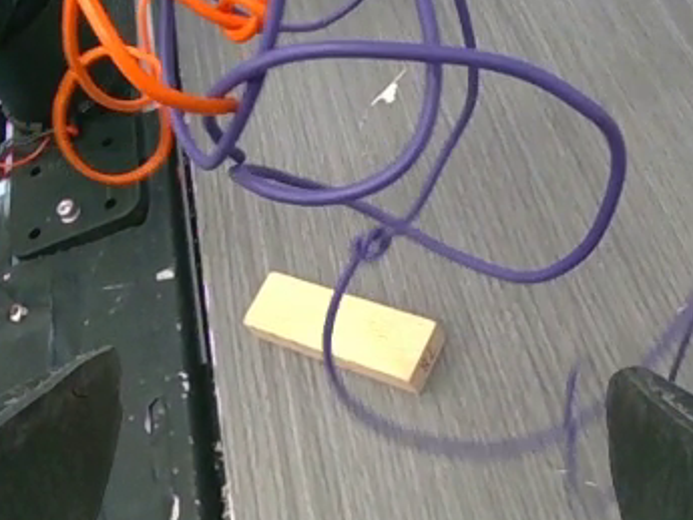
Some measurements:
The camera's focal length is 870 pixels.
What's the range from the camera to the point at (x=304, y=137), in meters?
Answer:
I'd estimate 0.401 m.
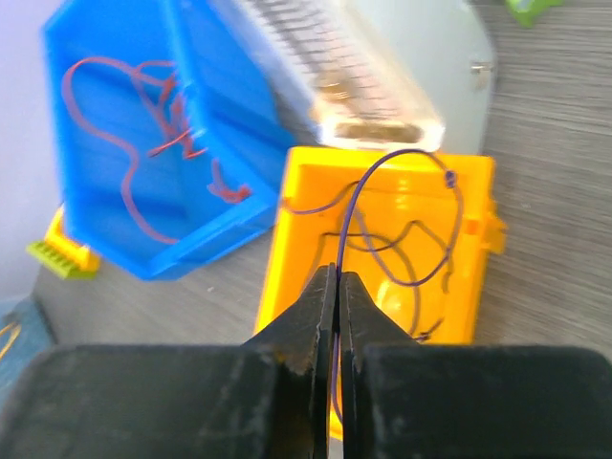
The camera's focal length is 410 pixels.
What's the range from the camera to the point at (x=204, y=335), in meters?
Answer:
I'd estimate 0.385 m.
